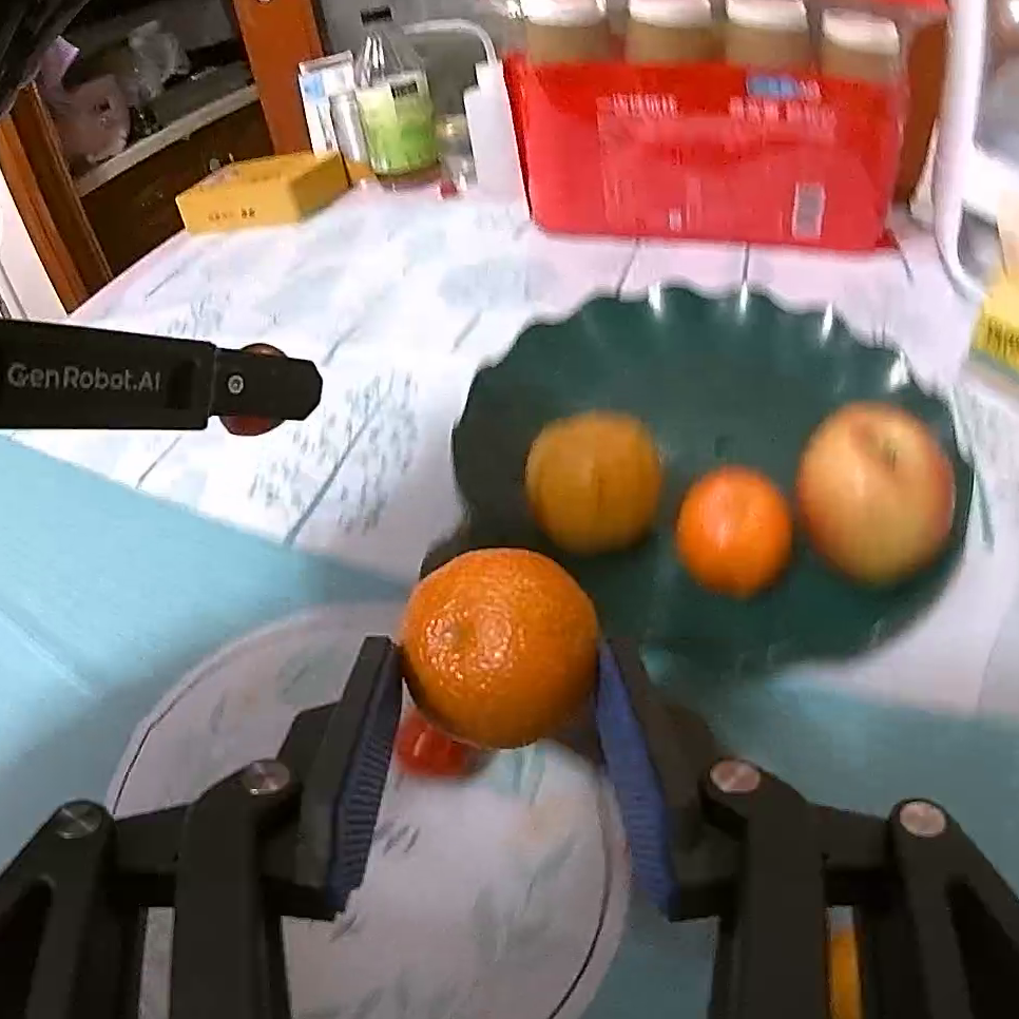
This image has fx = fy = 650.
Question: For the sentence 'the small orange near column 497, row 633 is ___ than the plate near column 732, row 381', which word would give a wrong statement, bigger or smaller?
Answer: bigger

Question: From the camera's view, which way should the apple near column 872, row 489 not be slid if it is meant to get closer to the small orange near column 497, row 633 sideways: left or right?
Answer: right

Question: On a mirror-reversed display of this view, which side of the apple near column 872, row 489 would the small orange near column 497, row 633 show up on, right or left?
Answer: right

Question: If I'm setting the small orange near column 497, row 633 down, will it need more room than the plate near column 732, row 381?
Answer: no

